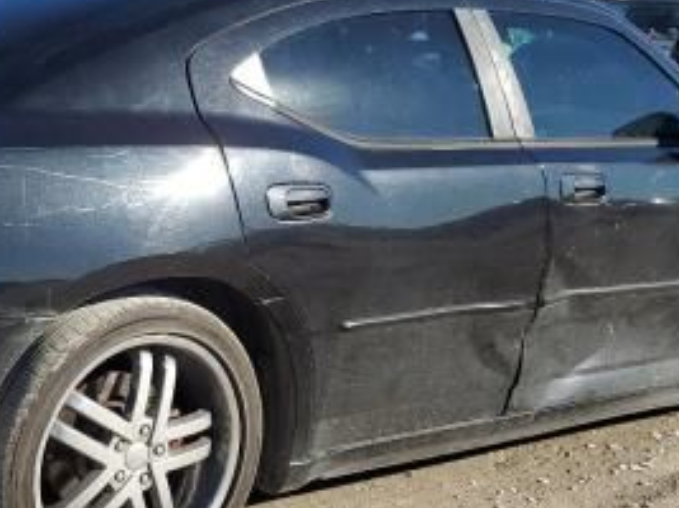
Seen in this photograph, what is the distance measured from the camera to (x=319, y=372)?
3602 millimetres

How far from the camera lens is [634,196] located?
441cm

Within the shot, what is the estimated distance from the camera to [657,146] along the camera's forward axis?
462 cm

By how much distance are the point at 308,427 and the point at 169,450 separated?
0.43 meters

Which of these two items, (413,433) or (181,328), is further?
(413,433)

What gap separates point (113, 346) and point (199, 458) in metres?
0.43

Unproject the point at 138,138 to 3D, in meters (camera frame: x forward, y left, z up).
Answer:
(3.26, 0.47, 0.27)

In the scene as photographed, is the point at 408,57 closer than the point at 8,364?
No

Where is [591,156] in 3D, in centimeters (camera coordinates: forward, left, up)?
(434, -76, 30)

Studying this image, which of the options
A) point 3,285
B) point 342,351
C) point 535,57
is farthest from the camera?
point 535,57

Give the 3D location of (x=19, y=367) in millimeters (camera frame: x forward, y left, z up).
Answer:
(3047, 710, -251)

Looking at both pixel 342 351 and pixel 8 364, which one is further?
pixel 342 351

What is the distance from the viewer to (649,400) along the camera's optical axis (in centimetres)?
468

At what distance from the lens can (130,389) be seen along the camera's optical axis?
3.32 m

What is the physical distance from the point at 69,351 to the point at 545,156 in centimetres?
171

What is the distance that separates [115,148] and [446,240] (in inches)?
41.0

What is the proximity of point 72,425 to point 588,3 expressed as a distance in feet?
7.64

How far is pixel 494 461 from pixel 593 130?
1111mm

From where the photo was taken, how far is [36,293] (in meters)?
3.02

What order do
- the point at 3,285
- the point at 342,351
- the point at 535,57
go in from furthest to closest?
the point at 535,57
the point at 342,351
the point at 3,285

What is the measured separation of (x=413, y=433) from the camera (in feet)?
12.8

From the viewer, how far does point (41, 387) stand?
306cm

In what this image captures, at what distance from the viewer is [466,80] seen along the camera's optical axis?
4120mm
